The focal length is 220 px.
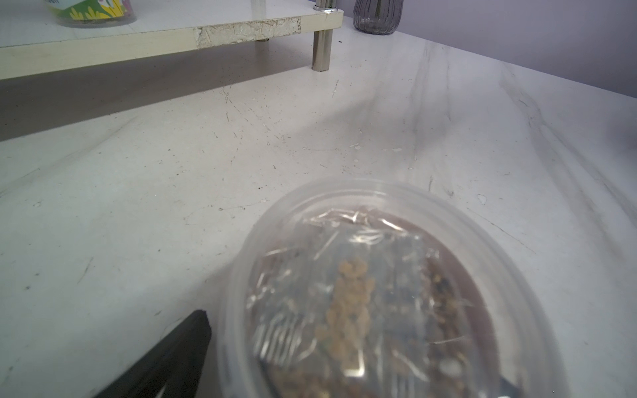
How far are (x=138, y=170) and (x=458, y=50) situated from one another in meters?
0.553

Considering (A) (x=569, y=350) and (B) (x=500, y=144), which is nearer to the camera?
(A) (x=569, y=350)

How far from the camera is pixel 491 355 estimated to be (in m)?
0.100

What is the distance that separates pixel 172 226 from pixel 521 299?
197 millimetres

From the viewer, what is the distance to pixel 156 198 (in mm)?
147

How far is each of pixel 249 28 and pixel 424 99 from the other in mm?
211

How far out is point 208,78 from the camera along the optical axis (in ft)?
0.894

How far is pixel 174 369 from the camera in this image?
7.2cm

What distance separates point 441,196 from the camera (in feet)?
0.541

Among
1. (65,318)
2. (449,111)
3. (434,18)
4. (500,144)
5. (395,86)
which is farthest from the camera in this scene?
(434,18)

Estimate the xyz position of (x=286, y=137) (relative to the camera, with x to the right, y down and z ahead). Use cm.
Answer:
(-2.4, -5.0, 20.2)

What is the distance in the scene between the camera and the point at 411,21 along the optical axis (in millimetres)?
533

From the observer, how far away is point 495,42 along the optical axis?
0.440 metres

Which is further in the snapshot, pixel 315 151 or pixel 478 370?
pixel 315 151

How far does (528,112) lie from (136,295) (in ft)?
1.336

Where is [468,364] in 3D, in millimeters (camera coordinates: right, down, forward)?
(48, 49, 69)

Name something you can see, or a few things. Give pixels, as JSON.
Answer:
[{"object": "tub", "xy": [362, 293]}]

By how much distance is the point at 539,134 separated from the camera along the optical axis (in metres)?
0.236
